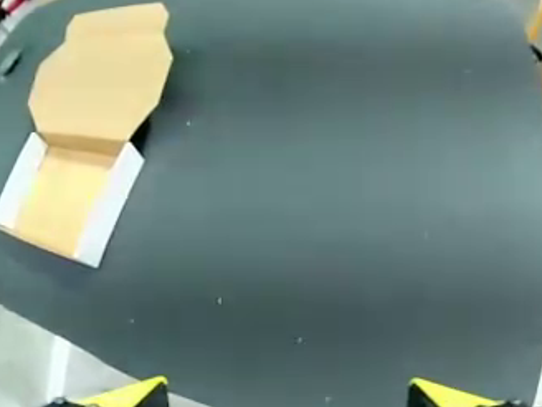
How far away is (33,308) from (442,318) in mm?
484

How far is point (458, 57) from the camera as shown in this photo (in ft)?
1.329

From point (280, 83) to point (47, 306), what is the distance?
40.6cm

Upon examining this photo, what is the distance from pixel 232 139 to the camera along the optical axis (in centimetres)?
39.6

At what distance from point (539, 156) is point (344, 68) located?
27.2 cm

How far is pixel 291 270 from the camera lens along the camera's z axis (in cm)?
33.0

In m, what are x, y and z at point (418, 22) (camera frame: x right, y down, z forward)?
(0.216, -0.281, 0.439)

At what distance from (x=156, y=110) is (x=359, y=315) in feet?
1.164

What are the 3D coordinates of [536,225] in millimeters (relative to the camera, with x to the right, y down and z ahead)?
(296, 14, 306)

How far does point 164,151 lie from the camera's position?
40.6 cm

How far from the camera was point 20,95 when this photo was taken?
53.5 centimetres

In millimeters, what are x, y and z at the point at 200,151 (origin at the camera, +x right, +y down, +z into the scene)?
(-82, -62, 397)

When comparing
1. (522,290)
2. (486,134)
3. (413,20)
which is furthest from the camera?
(413,20)

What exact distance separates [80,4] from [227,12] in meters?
0.435

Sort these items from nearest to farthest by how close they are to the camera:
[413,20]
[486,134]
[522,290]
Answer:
[522,290]
[486,134]
[413,20]

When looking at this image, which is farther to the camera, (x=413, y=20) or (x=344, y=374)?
(x=413, y=20)

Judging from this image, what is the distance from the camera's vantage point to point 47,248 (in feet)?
1.163

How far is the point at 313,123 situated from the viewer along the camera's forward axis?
388 millimetres

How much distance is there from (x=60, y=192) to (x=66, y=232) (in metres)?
0.065

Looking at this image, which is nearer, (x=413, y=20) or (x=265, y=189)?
(x=265, y=189)

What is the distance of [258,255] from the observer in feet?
1.116

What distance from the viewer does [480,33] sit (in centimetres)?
42.2

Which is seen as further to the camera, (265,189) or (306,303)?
(265,189)
